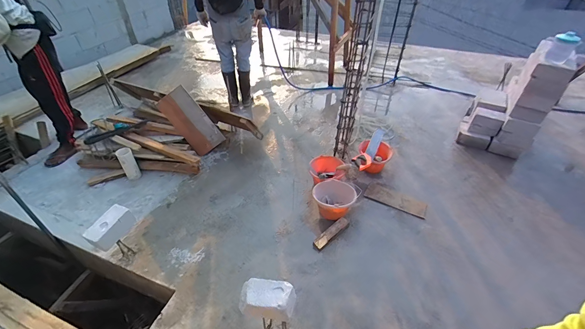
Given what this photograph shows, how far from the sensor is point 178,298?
134.3 cm

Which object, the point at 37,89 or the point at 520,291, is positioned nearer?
the point at 520,291

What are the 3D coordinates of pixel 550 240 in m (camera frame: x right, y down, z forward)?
(1.445, 0.424, 1.532)

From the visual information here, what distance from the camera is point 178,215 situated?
1.755m

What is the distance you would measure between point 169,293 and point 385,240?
1.205 m

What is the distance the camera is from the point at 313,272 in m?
1.430

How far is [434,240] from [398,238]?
19.9 cm

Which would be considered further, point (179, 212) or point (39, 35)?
point (39, 35)

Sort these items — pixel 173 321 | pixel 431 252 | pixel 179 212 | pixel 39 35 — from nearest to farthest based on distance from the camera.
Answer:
pixel 173 321 < pixel 431 252 < pixel 179 212 < pixel 39 35

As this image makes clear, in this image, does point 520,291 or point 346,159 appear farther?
point 346,159

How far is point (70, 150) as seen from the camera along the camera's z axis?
91.36 inches

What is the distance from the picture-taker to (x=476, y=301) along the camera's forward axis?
131.3cm

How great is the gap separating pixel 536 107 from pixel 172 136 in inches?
101.27

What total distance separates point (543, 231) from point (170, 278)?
2080mm

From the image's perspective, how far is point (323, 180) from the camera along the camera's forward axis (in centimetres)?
174.5

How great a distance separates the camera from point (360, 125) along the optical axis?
241.2 centimetres

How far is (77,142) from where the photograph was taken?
6.857 ft

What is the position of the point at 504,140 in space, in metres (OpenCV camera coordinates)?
(1.518, -0.174, 1.957)

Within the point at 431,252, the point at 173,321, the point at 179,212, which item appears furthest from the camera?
the point at 179,212

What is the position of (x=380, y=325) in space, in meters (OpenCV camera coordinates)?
(0.403, 0.734, 1.249)

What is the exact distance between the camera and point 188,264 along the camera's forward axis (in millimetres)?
1481

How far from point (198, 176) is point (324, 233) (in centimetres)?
105.8

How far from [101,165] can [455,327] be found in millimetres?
2418
